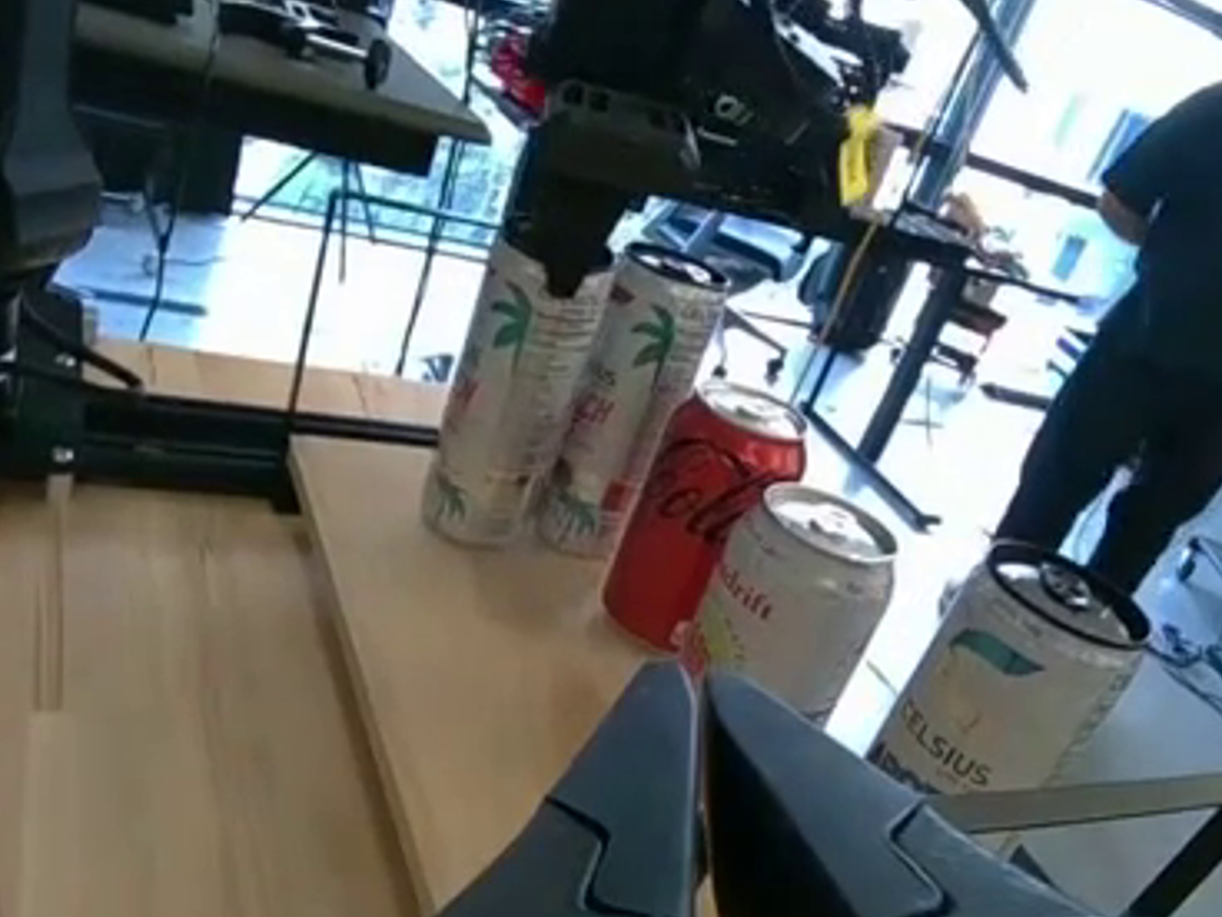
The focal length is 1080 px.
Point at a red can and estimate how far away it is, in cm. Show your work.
Position in the image: (735, 436)
Endpoints: (612, 615), (773, 395)
Apparent size = √((773 - 612)² + (615 - 395)²) = 273 px
True size ≈ 12.7 cm
Distance from the camera = focal length × true size / apparent size = 1080 × 12.7 / 273 = 50.2 cm
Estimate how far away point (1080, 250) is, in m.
4.472
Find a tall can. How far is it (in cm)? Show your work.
Position in the image: (669, 287)
Endpoints: (579, 553), (680, 257)
Apparent size = √((680 - 579)² + (553 - 257)²) = 313 px
True size ≈ 15.8 cm
Distance from the camera = focal length × true size / apparent size = 1080 × 15.8 / 313 = 54.5 cm
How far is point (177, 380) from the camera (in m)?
0.678
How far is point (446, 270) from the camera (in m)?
3.381
